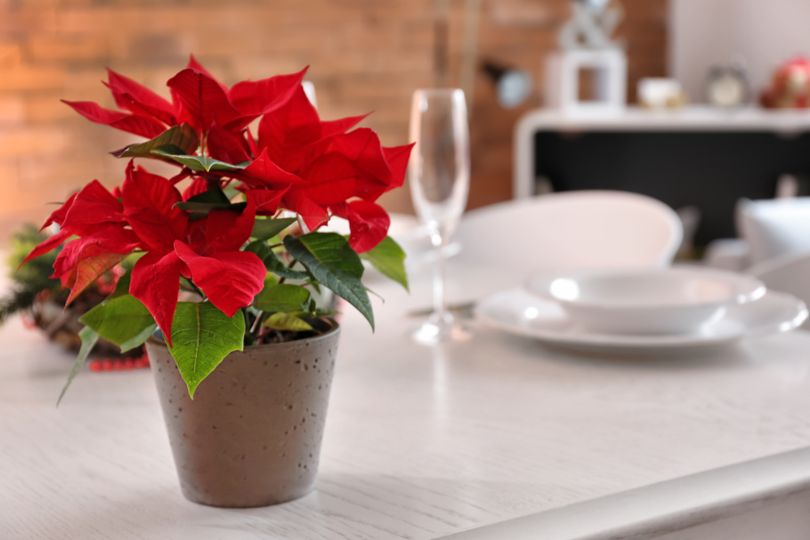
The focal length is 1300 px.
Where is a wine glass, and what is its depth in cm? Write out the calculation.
Pixel: (439, 188)
Opposite edges: (439, 88), (439, 341)
Apparent span = 341 - 88 = 253 px
Real span ≈ 24.2 cm
Depth = focal length · real span / apparent span = 1300 · 24.2 / 253 = 124.3 cm
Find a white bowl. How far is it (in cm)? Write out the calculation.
Pixel: (647, 297)
Opposite edges: (530, 291), (764, 292)
Apparent span = √((764 - 530)² + (292 - 291)²) = 234 px
Real span ≈ 22.0 cm
Depth = focal length · real span / apparent span = 1300 · 22.0 / 234 = 122.2 cm
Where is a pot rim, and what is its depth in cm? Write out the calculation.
Pixel: (266, 345)
Opposite edges: (146, 342), (338, 330)
Apparent span = √((338 - 146)² + (342 - 330)²) = 192 px
Real span ≈ 12.5 cm
Depth = focal length · real span / apparent span = 1300 · 12.5 / 192 = 84.6 cm
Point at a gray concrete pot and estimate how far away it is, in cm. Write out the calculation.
Pixel: (249, 422)
Opposite edges: (178, 472), (337, 347)
Apparent span = √((337 - 178)² + (472 - 347)²) = 202 px
Real span ≈ 12.7 cm
Depth = focal length · real span / apparent span = 1300 · 12.7 / 202 = 81.7 cm
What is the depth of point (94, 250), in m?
0.763
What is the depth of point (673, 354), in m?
1.153
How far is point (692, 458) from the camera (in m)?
0.889
